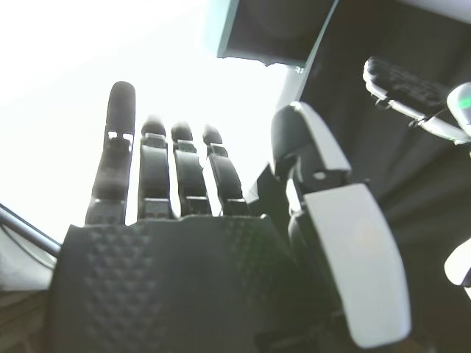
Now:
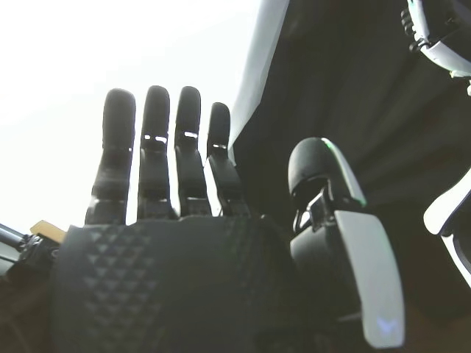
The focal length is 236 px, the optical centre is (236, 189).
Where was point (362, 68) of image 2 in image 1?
[381, 113]
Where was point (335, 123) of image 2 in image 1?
[354, 163]
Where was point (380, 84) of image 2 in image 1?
[399, 128]
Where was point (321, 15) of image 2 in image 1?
[342, 65]
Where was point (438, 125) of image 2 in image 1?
[458, 169]
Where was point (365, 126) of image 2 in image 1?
[384, 167]
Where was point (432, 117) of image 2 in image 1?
[451, 161]
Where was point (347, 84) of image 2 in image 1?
[367, 128]
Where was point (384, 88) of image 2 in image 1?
[403, 132]
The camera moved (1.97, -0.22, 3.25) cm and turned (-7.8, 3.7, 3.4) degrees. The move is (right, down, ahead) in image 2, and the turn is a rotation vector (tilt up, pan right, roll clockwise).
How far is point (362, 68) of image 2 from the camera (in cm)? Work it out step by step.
Match in image 1: (381, 113)
Lens distortion: small
With the camera's turn undone = (381, 113) rotated by (7.8, -3.7, -3.4) degrees = (363, 71)
Shift in y = 71 - 68 = 3 px, too small to triangulate
Depth by eye ~ 68.2 cm
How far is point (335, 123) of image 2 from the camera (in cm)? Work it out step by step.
Match in image 1: (354, 163)
Lens distortion: small
With the camera's turn undone = (354, 163) rotated by (7.8, -3.7, -3.4) degrees = (336, 124)
Shift in x = 336 - 335 = 1 px, too small to triangulate
Depth by eye ~ 80.0 cm
